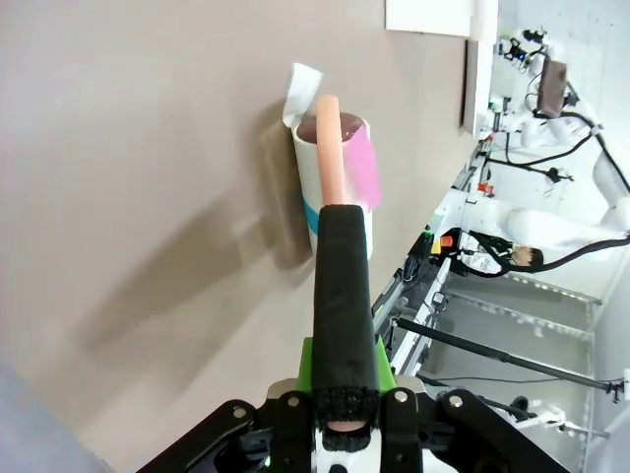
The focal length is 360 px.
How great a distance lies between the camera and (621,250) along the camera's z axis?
2898mm

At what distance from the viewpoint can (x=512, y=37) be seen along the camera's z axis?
5.524 feet

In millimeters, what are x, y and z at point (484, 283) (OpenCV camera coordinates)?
(2039, 493, 3952)

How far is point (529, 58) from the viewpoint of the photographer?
5.290ft

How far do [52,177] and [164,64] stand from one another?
6.4 centimetres

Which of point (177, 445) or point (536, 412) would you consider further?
point (536, 412)

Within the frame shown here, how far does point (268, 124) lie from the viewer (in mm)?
192

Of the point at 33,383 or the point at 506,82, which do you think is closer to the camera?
the point at 33,383

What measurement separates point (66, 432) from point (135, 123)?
0.143m

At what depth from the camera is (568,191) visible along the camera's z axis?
297.4cm

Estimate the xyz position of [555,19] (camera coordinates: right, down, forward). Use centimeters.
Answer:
(228.6, -211.8, 234.8)

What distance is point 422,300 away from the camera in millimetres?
1179

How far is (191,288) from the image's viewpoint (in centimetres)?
17.6

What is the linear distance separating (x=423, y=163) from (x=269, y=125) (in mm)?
356

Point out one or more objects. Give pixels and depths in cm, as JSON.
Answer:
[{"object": "roller drum", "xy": [307, 177], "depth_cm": 20.3}]

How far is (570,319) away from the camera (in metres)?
3.306

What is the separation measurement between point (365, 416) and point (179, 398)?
5.44 inches
